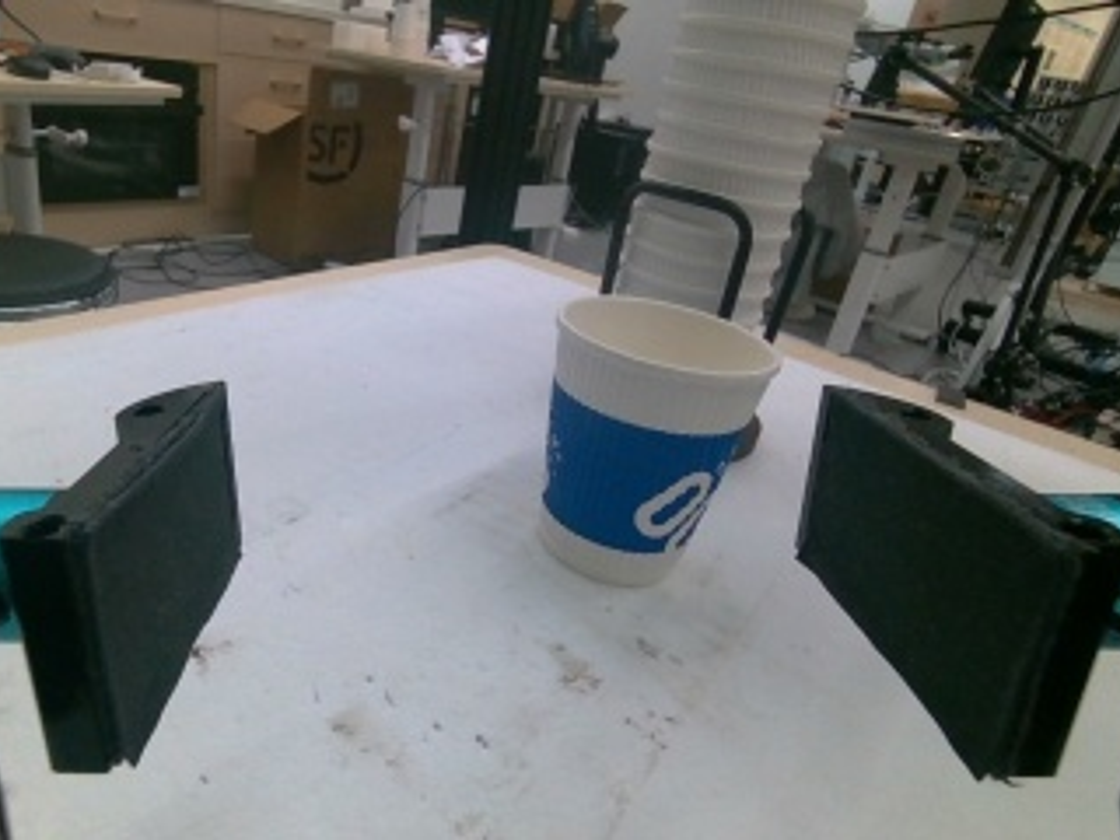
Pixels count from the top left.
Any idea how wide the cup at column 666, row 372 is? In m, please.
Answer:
About 0.062 meters.
